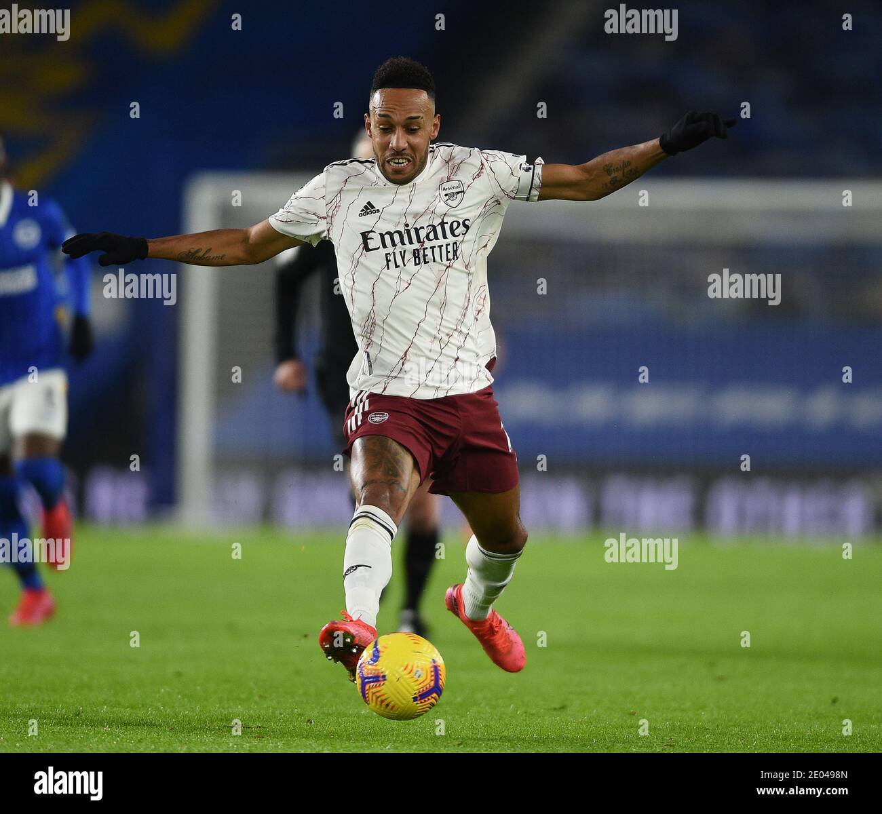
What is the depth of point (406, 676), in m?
8.523
